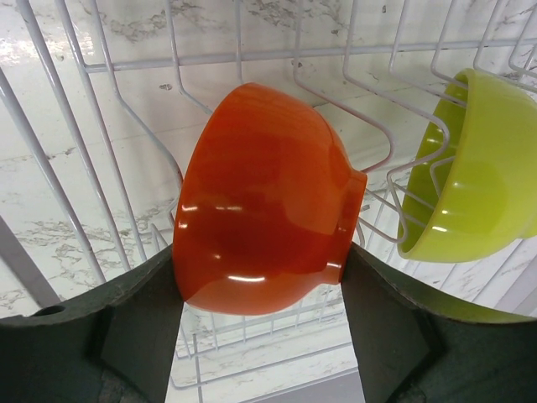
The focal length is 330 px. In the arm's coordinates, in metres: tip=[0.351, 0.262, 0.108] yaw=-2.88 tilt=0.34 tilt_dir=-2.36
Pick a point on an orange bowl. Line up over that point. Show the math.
Orange bowl: pixel (271, 197)
Going straight down, the gripper lands at: (262, 248)
Error right in the image ≈ 0.000 m
Error up in the image ≈ 0.037 m
Image right, in the arm's axes = (cos(yaw), sin(yaw)) = (cos(-2.88), sin(-2.88)) = (-0.966, -0.259)
Image up, in the arm's axes = (-sin(yaw), cos(yaw)) = (0.259, -0.966)
Move = error right · image right + error up · image up = 0.000 · (-0.966, -0.259) + 0.037 · (0.259, -0.966) = (0.010, -0.036) m
Goal = tip + move = (0.351, 0.262) + (0.010, -0.036) = (0.361, 0.226) m
Distance to move = √(0.010² + (-0.036)²) = 0.037 m
Already lined up (within 0.02 m)? 0.037 ≥ 0.02, so no
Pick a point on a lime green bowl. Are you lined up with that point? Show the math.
Lime green bowl: pixel (485, 206)
Going straight down, the gripper lands at: (262, 248)
Error right in the image ≈ 0.106 m
Error up in the image ≈ 0.010 m
Image right, in the arm's axes = (cos(yaw), sin(yaw)) = (cos(-2.88), sin(-2.88)) = (-0.966, -0.259)
Image up, in the arm's axes = (-sin(yaw), cos(yaw)) = (0.259, -0.966)
Move = error right · image right + error up · image up = 0.106 · (-0.966, -0.259) + 0.010 · (0.259, -0.966) = (-0.100, -0.037) m
Goal = tip + move = (0.351, 0.262) + (-0.100, -0.037) = (0.251, 0.225) m
Distance to move = √((-0.100)² + (-0.037)²) = 0.107 m
Lined up (within 0.02 m)? 0.107 ≥ 0.02, so no
